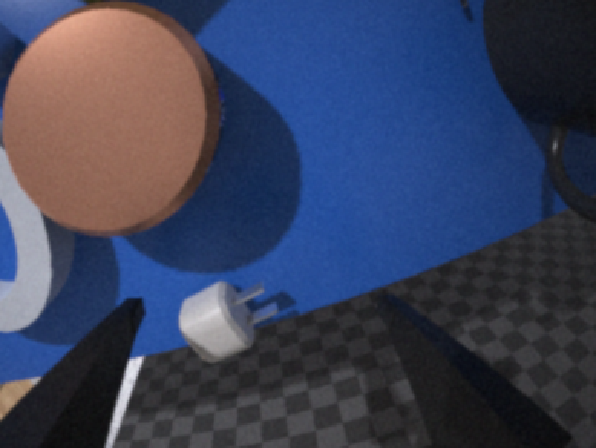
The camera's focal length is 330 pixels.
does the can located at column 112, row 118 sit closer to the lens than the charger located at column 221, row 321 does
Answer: yes
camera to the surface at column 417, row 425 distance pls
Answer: 339 millimeters
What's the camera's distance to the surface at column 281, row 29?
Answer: 119 millimeters
